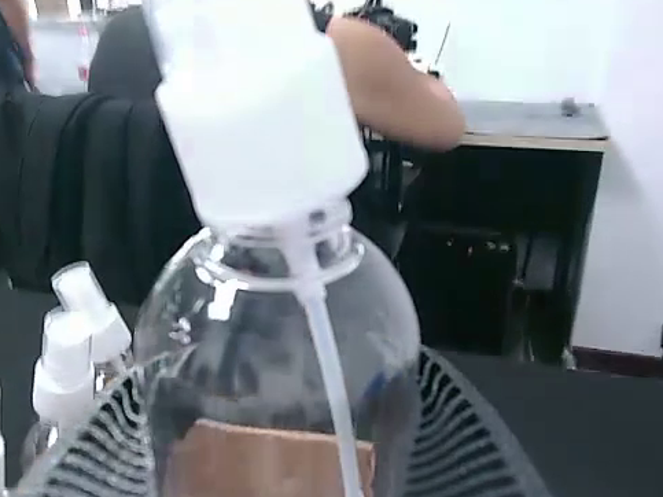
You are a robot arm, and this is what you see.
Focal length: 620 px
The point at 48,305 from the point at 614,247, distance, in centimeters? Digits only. 132.9
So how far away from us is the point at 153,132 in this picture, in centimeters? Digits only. 64.0
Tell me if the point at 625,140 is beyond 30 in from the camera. yes
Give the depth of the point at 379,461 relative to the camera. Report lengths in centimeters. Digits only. 10.4
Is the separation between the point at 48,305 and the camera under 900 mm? yes
